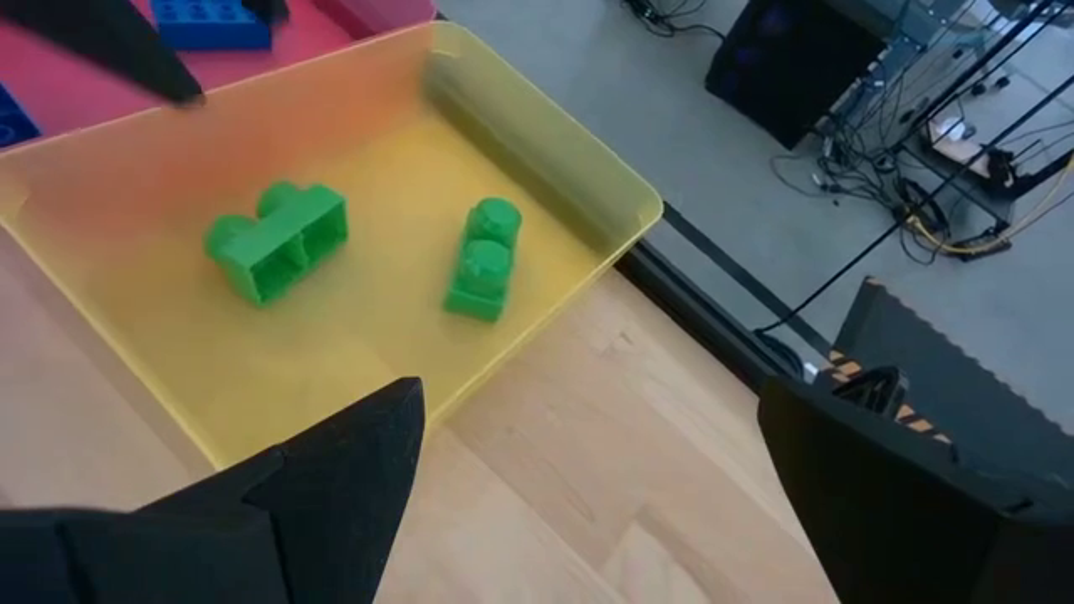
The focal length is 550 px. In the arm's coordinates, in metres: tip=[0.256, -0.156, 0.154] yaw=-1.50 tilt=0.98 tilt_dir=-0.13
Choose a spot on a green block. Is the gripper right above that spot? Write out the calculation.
Green block: at (265, 250)
Where the gripper would land: (454, 544)
Offset right in the picture ≈ -0.104 m
Offset up in the picture ≈ 0.113 m
Picture right, in the arm's axes = (cos(yaw), sin(yaw)) = (cos(-1.50), sin(-1.50)) = (0.071, -0.997)
Picture up, in the arm's axes = (-sin(yaw), cos(yaw)) = (0.997, 0.071)
Move = offset right * picture right + offset up * picture up = -0.104 * (0.071, -0.997) + 0.113 * (0.997, 0.071) = (0.105, 0.112) m
Target = tip + move = (0.256, -0.156) + (0.105, 0.112) = (0.361, -0.044) m
Distance to move = sqrt(0.105^2 + 0.112^2) = 0.154 m
Lined up (within 0.02 m)? 0.154 >= 0.02, so no
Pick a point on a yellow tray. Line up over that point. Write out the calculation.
Yellow tray: at (405, 119)
Where the gripper would land: (454, 544)
Offset right in the picture ≈ -0.059 m
Offset up in the picture ≈ 0.256 m
Picture right, in the arm's axes = (cos(yaw), sin(yaw)) = (cos(-1.50), sin(-1.50)) = (0.071, -0.997)
Picture up, in the arm's axes = (-sin(yaw), cos(yaw)) = (0.997, 0.071)
Move = offset right * picture right + offset up * picture up = -0.059 * (0.071, -0.997) + 0.256 * (0.997, 0.071) = (0.251, 0.077) m
Target = tip + move = (0.256, -0.156) + (0.251, 0.077) = (0.507, -0.079) m
Distance to move = sqrt(0.251^2 + 0.077^2) = 0.263 m
Lined up already (within 0.02 m)? 0.263 >= 0.02, so no
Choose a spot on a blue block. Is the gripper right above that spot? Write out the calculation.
Blue block: at (198, 24)
Where the gripper would land: (454, 544)
Offset right in the picture ≈ -0.187 m
Offset up in the picture ≈ 0.275 m
Picture right, in the arm's axes = (cos(yaw), sin(yaw)) = (cos(-1.50), sin(-1.50)) = (0.071, -0.997)
Picture up, in the arm's axes = (-sin(yaw), cos(yaw)) = (0.997, 0.071)
Move = offset right * picture right + offset up * picture up = -0.187 * (0.071, -0.997) + 0.275 * (0.997, 0.071) = (0.261, 0.206) m
Target = tip + move = (0.256, -0.156) + (0.261, 0.206) = (0.517, 0.050) m
Distance to move = sqrt(0.261^2 + 0.206^2) = 0.333 m
Lined up (within 0.02 m)? 0.333 >= 0.02, so no
